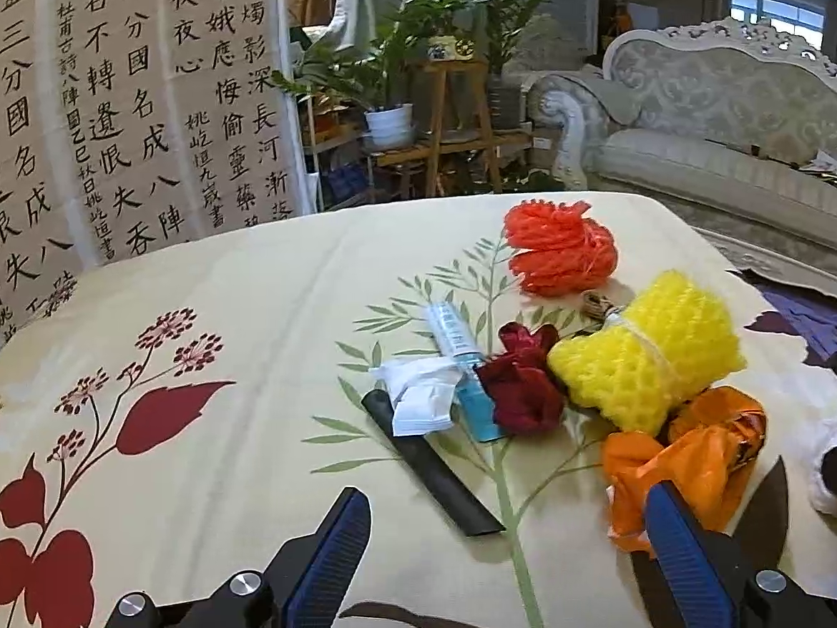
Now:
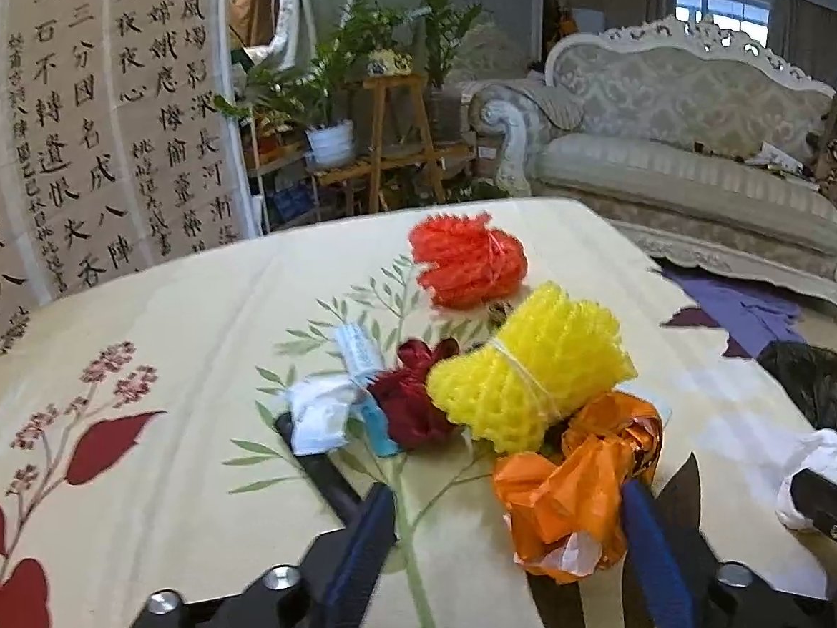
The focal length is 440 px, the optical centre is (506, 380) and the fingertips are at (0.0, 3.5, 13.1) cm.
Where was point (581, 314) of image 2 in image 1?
[709, 301]
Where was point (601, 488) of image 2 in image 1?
[710, 466]
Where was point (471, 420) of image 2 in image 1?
[603, 397]
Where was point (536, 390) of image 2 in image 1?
[666, 371]
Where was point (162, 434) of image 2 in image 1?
[229, 406]
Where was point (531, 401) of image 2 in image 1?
[660, 382]
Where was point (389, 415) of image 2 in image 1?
[496, 399]
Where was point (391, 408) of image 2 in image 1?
[500, 392]
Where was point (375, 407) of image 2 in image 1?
[479, 390]
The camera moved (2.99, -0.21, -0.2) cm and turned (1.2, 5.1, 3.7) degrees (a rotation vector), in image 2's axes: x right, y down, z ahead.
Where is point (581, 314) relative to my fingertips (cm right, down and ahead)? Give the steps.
Match in image 1: (709, 301)
Lens distortion: too large to triangulate
Depth by eye ≈ 15.9 cm
Right of the camera = (x - centre x) × depth / focal length = (581 - 506) × 15.9 / 440 = 2.7 cm
Down from the camera = (y - centre y) × depth / focal length = (314 - 380) × 15.9 / 440 = -2.4 cm
Offset = (right, down, depth) - fingertips = (2.7, -2.4, 15.9) - (0.0, 3.5, 13.1) = (2.7, -5.9, 2.8) cm
Between the fingers? no
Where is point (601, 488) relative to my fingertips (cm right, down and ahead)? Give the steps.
Match in image 1: (710, 466)
Lens distortion: too large to triangulate
Depth by eye ≈ 12.2 cm
Right of the camera = (x - centre x) × depth / focal length = (601 - 506) × 12.2 / 440 = 2.6 cm
Down from the camera = (y - centre y) × depth / focal length = (488 - 380) × 12.2 / 440 = 3.0 cm
Offset = (right, down, depth) - fingertips = (2.6, 3.0, 12.2) - (0.0, 3.5, 13.1) = (2.6, -0.5, -0.9) cm
Between the fingers? maybe
